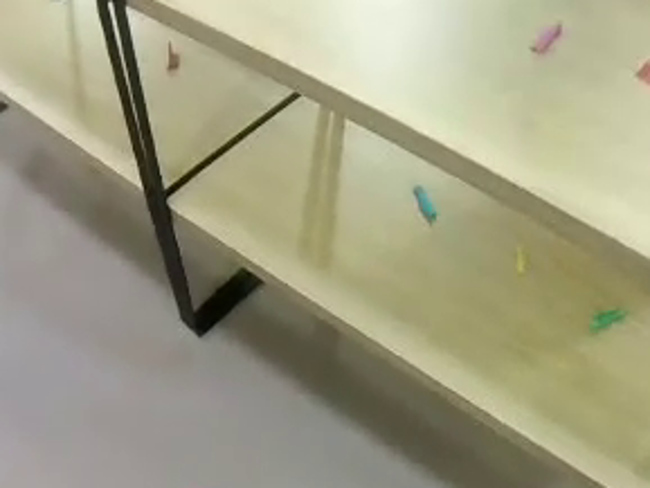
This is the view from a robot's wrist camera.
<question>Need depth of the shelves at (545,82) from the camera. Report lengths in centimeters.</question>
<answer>around 37.0 cm</answer>
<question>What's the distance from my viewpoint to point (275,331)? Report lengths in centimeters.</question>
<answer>around 69.2 cm</answer>
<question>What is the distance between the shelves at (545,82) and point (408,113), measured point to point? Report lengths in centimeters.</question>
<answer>around 7.0 cm</answer>
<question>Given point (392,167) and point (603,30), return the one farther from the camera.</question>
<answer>point (392,167)</answer>
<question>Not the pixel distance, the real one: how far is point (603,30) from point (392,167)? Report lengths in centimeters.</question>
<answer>around 22.2 cm</answer>
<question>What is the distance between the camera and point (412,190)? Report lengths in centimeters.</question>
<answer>around 57.4 cm</answer>
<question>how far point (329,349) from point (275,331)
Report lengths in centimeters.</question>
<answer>around 5.0 cm</answer>
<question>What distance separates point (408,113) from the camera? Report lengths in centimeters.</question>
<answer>around 35.8 cm</answer>
